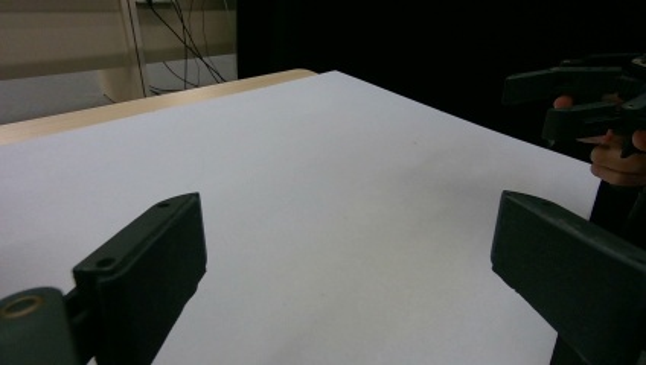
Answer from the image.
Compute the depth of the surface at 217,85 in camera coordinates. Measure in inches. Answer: 24.6 in
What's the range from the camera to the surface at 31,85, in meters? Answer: 1.826 m
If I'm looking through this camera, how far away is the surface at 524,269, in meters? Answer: 0.083 m
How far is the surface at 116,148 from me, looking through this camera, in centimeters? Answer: 38.5 cm
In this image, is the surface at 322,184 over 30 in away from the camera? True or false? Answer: False
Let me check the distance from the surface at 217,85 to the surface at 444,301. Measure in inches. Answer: 21.5 in
